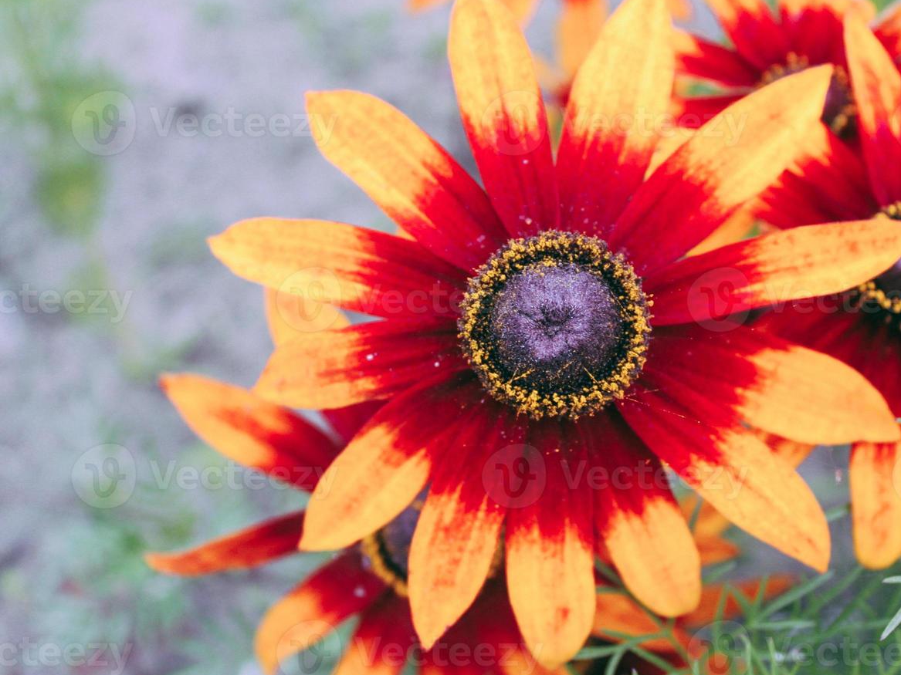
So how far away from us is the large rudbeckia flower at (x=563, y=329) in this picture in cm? The camera sees the large rudbeckia flower at (x=563, y=329) at a depth of 21.6 cm.
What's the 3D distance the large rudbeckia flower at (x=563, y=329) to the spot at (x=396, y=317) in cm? The distance of the large rudbeckia flower at (x=563, y=329) from the spot at (x=396, y=317) is about 2.3 cm.
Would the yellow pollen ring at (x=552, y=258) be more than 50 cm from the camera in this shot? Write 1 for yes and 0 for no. 0
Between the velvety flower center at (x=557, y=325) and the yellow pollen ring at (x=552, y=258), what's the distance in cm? Taking depth into account, the velvety flower center at (x=557, y=325) and the yellow pollen ring at (x=552, y=258) are 1.1 cm apart.
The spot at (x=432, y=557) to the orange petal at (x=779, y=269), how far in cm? From the spot at (x=432, y=557) to the orange petal at (x=779, y=269) it is 5.8 cm.
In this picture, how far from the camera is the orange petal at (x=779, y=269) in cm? Judging by eye, the orange petal at (x=779, y=269) is 20.7 cm from the camera.
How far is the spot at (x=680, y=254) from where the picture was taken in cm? The spot at (x=680, y=254) lies at roughly 21.7 cm from the camera.
